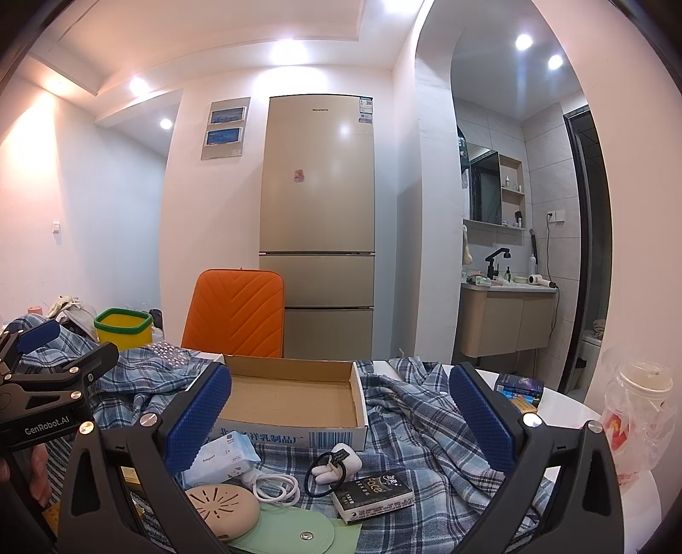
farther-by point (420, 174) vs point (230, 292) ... 45.6 cm
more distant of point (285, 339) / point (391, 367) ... point (285, 339)
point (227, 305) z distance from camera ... 74.9 cm
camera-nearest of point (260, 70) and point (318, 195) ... point (318, 195)
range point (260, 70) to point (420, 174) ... 151.0 cm
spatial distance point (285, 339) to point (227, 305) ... 46.6 cm
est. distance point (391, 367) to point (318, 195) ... 83.7 cm
